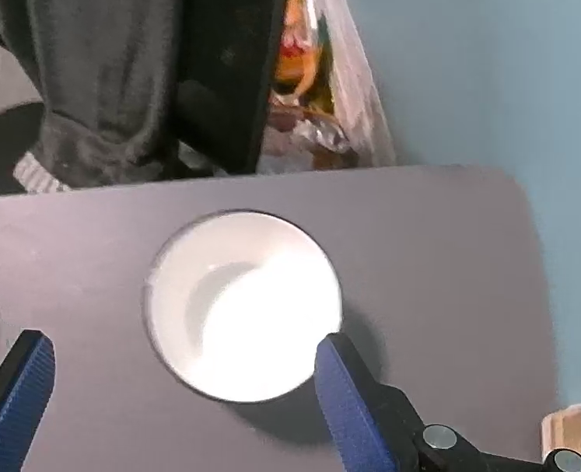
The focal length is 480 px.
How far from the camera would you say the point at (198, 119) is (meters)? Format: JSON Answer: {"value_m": 0.49}
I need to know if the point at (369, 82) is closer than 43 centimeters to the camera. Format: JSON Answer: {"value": false}
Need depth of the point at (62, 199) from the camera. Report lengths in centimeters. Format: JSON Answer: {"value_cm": 36}
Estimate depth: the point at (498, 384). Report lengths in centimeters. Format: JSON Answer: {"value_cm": 36}
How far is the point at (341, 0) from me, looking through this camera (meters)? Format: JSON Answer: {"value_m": 0.79}
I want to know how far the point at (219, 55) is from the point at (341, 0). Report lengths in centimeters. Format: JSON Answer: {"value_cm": 49}
